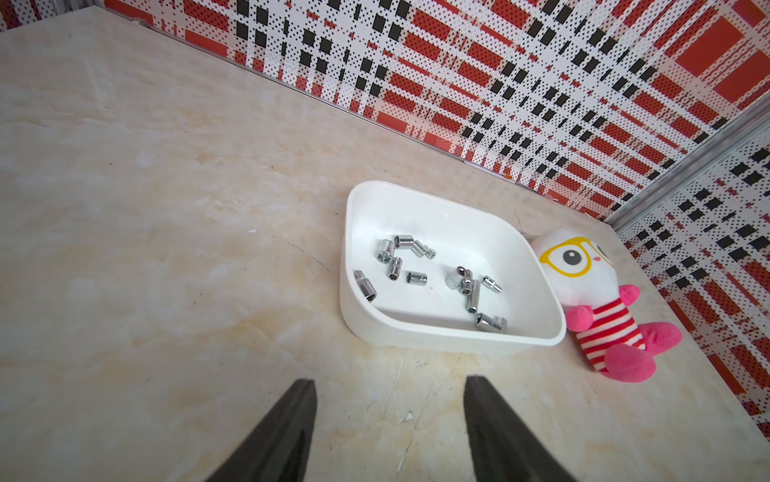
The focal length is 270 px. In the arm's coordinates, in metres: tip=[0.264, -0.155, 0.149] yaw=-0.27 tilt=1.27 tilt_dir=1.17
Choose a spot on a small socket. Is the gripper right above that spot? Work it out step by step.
Small socket: at (386, 245)
Where the gripper would land: (306, 456)
Error right in the picture ~ 0.049 m
Error up in the picture ~ 0.186 m
Picture right, in the arm's axes = (cos(yaw), sin(yaw)) = (cos(-0.27), sin(-0.27)) = (0.964, -0.267)
Picture up, in the arm's axes = (-sin(yaw), cos(yaw)) = (0.267, 0.964)
Move = error right * picture right + error up * picture up = 0.049 * (0.964, -0.267) + 0.186 * (0.267, 0.964) = (0.097, 0.166) m
Target = tip + move = (0.264, -0.155) + (0.097, 0.166) = (0.361, 0.011) m
Length of the move = sqrt(0.097**2 + 0.166**2) = 0.192 m
Lined up (within 0.02 m)? 0.192 >= 0.02, so no
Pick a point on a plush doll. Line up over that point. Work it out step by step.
Plush doll: at (619, 344)
Where the gripper would land: (306, 456)
Error right in the picture ~ 0.335 m
Error up in the picture ~ 0.112 m
Picture right, in the arm's axes = (cos(yaw), sin(yaw)) = (cos(-0.27), sin(-0.27)) = (0.964, -0.267)
Picture up, in the arm's axes = (-sin(yaw), cos(yaw)) = (0.267, 0.964)
Move = error right * picture right + error up * picture up = 0.335 * (0.964, -0.267) + 0.112 * (0.267, 0.964) = (0.353, 0.019) m
Target = tip + move = (0.264, -0.155) + (0.353, 0.019) = (0.617, -0.136) m
Length of the move = sqrt(0.353**2 + 0.019**2) = 0.354 m
Lined up to begin with (within 0.02 m)? 0.354 >= 0.02, so no
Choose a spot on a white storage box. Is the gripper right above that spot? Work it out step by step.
White storage box: at (375, 221)
Where the gripper would land: (306, 456)
Error right in the picture ~ 0.035 m
Error up in the picture ~ 0.218 m
Picture right, in the arm's axes = (cos(yaw), sin(yaw)) = (cos(-0.27), sin(-0.27)) = (0.964, -0.267)
Picture up, in the arm's axes = (-sin(yaw), cos(yaw)) = (0.267, 0.964)
Move = error right * picture right + error up * picture up = 0.035 * (0.964, -0.267) + 0.218 * (0.267, 0.964) = (0.092, 0.201) m
Target = tip + move = (0.264, -0.155) + (0.092, 0.201) = (0.356, 0.046) m
Length of the move = sqrt(0.092**2 + 0.201**2) = 0.221 m
Lined up (within 0.02 m)? 0.221 >= 0.02, so no
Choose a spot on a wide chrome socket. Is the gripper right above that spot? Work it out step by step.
Wide chrome socket: at (487, 323)
Where the gripper would land: (306, 456)
Error right in the picture ~ 0.178 m
Error up in the picture ~ 0.122 m
Picture right, in the arm's axes = (cos(yaw), sin(yaw)) = (cos(-0.27), sin(-0.27)) = (0.964, -0.267)
Picture up, in the arm's axes = (-sin(yaw), cos(yaw)) = (0.267, 0.964)
Move = error right * picture right + error up * picture up = 0.178 * (0.964, -0.267) + 0.122 * (0.267, 0.964) = (0.204, 0.070) m
Target = tip + move = (0.264, -0.155) + (0.204, 0.070) = (0.468, -0.085) m
Length of the move = sqrt(0.204**2 + 0.070**2) = 0.216 m
Lined up (within 0.02 m)? 0.216 >= 0.02, so no
